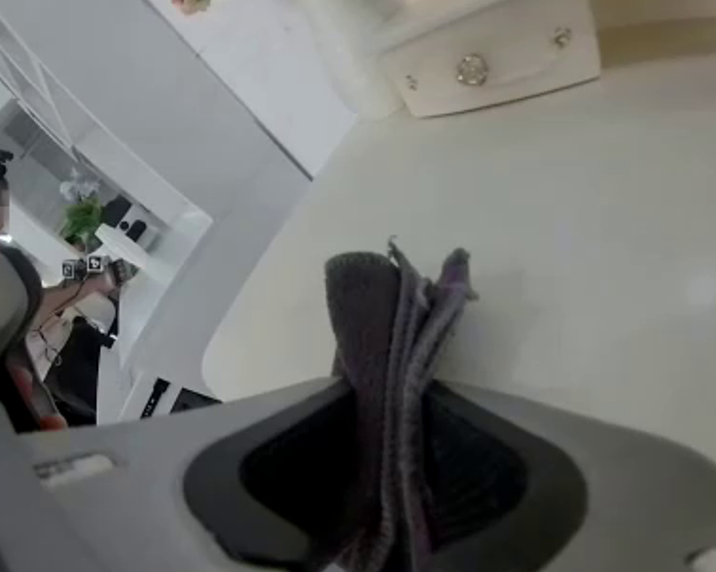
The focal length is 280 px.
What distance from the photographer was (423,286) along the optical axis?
0.105 m

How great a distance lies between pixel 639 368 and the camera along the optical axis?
0.077 m

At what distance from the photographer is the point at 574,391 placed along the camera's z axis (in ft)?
0.297

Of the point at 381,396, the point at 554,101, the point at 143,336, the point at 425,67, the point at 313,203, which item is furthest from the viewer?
the point at 143,336

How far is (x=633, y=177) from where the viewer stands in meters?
0.099

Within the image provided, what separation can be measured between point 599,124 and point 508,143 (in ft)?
0.204

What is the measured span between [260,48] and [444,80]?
16.61 inches

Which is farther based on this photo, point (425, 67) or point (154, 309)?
point (154, 309)

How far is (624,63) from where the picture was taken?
0.118 metres

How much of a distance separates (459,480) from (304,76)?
22.48 inches

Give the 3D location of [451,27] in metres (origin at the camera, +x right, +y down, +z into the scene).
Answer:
(0.063, -0.179, 0.142)

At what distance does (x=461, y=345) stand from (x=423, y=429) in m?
0.048

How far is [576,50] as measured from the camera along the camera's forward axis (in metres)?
0.118

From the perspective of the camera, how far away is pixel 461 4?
124 millimetres

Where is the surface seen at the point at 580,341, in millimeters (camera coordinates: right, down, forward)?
(88, 26, 96)

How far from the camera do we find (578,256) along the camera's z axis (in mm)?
108

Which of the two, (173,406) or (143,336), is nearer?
(143,336)

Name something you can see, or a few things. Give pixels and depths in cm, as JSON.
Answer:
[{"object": "dark grey cloth", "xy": [393, 396], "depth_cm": 9.8}]
